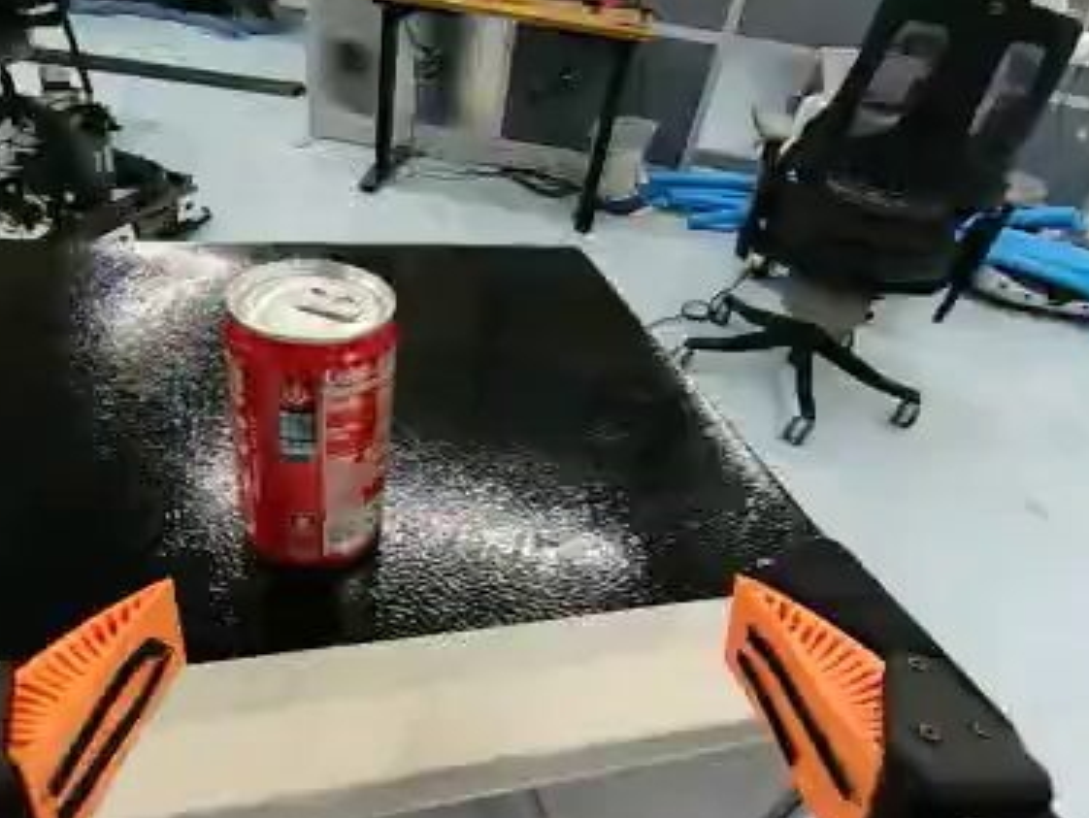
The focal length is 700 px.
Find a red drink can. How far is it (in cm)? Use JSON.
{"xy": [307, 321], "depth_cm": 22.0}
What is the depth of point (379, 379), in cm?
23.5
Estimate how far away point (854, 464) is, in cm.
173.3
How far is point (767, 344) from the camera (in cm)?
195.3
